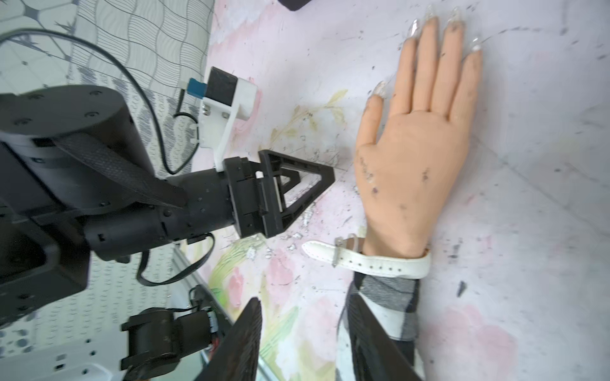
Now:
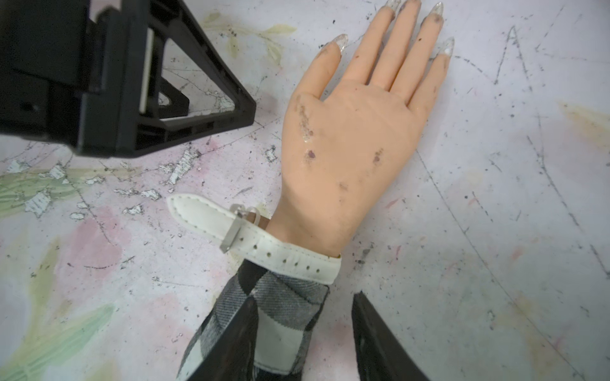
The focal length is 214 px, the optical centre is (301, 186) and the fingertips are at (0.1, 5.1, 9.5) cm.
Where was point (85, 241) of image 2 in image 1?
[275, 270]
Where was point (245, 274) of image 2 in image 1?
[356, 278]
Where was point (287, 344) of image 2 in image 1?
[392, 320]
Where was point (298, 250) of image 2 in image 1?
[379, 259]
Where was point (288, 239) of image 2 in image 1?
[373, 252]
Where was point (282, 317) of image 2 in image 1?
[382, 302]
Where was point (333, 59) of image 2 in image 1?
[376, 109]
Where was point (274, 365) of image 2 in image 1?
[388, 334]
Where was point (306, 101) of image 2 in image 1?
[363, 153]
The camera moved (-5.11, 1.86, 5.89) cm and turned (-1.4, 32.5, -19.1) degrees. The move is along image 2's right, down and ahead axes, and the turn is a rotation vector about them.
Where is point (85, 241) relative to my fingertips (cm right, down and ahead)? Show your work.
In image 1: (275, 270)
Lens distortion: small
Corrected for the turn = (275, 270) rotated by (1.4, -32.5, 19.1) degrees = (90, 249)
Disparity in y = 249 - 241 = 8 px, too small to triangulate
Estimated depth ≈ 18.4 cm
Right of the camera ≈ -18.7 cm
Down from the camera ≈ 4.4 cm
Offset = (right, down, depth) - fingertips = (-18.7, 4.4, 18.4) - (0.1, 5.1, 9.5) = (-18.8, -0.7, 8.9) cm
Between the fingers? no
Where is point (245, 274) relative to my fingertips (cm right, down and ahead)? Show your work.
In image 1: (356, 278)
Lens distortion: small, but non-square pixels can throw off triangulation
Estimated depth ≈ 10.7 cm
Right of the camera ≈ -2.8 cm
Down from the camera ≈ 4.1 cm
Offset = (right, down, depth) - fingertips = (-2.8, 4.1, 10.7) - (0.1, 5.1, 9.5) = (-2.9, -1.0, 1.2) cm
Between the fingers? maybe
